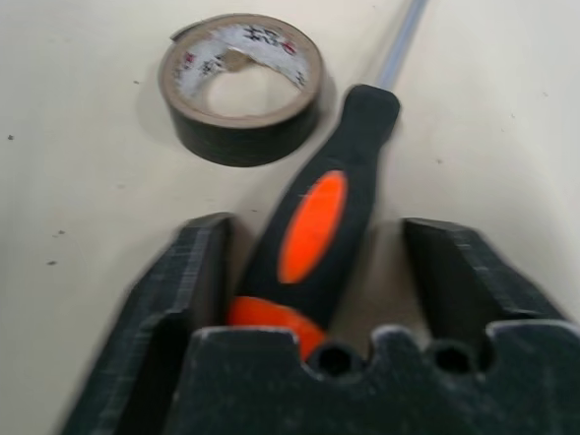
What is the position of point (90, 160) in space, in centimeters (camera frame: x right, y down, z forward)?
(-5.9, -1.7, 11.5)

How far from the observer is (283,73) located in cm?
13.2

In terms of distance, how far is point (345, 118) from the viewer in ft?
0.371

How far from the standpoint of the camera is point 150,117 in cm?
12.4

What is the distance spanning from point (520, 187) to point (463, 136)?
2.4cm

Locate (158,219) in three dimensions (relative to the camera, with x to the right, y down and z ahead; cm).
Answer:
(-3.6, 0.1, 10.6)

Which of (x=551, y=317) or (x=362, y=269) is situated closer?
(x=551, y=317)

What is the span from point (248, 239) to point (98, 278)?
0.038m

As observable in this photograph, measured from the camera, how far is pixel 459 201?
115 millimetres

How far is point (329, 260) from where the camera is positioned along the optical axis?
9.4 cm

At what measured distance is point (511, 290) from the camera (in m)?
0.066

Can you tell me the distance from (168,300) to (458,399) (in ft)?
0.151

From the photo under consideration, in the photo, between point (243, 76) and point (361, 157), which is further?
point (243, 76)

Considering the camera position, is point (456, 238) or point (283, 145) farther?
point (283, 145)

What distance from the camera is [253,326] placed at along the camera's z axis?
86mm

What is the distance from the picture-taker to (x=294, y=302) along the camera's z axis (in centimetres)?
8.5

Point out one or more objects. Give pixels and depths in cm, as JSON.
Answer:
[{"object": "screwdriver", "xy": [321, 229], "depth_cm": 9.6}, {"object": "tape roll", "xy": [242, 86], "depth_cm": 13.2}]

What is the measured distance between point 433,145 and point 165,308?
98mm
